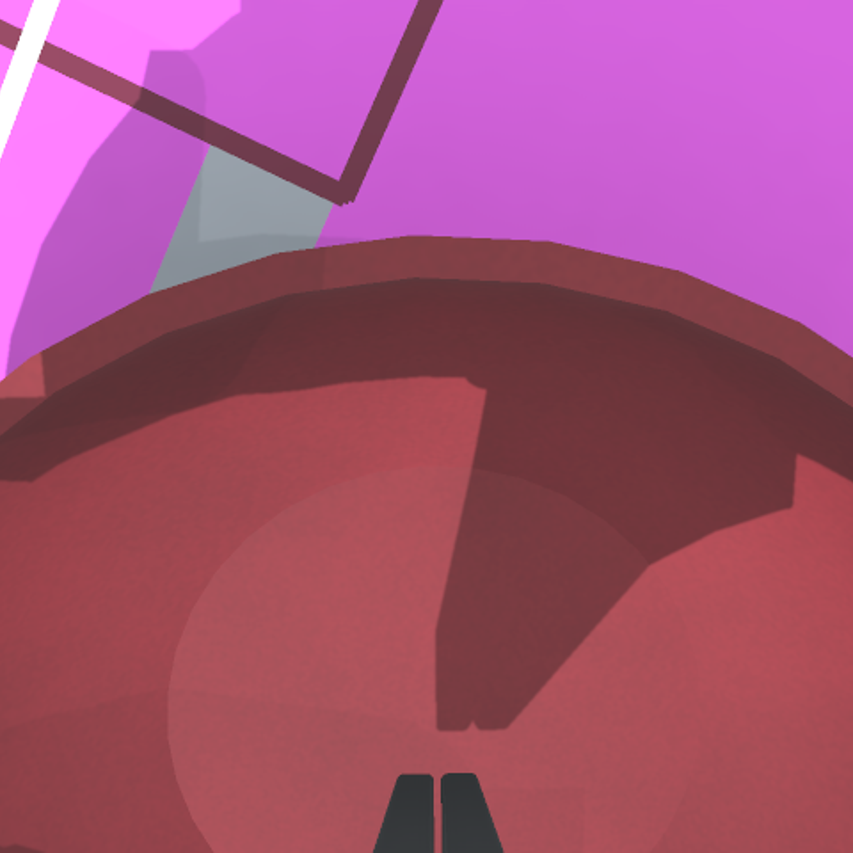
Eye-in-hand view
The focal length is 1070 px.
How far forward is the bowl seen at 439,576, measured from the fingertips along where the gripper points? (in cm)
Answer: 1.3 cm
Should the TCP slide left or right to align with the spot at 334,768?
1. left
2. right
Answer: 1. left
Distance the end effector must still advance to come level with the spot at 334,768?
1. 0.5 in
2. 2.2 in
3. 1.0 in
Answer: 1. 0.5 in
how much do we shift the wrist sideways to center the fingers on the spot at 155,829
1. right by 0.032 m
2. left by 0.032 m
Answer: 2. left by 0.032 m
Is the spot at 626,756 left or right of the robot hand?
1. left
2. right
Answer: 2. right
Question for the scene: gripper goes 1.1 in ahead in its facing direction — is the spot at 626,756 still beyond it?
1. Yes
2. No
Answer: 2. No
